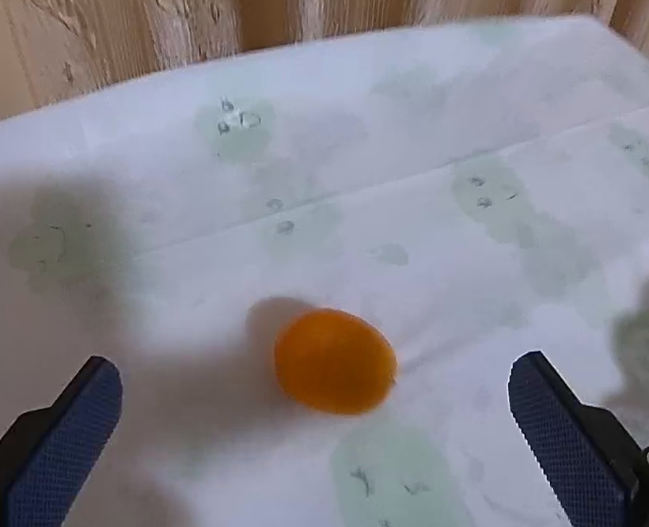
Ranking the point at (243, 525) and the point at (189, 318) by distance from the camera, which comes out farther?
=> the point at (189, 318)
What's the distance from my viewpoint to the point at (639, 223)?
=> 239 mm
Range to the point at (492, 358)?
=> 193 mm
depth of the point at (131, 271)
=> 210 mm
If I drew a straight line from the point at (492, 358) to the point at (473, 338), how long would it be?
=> 12 mm
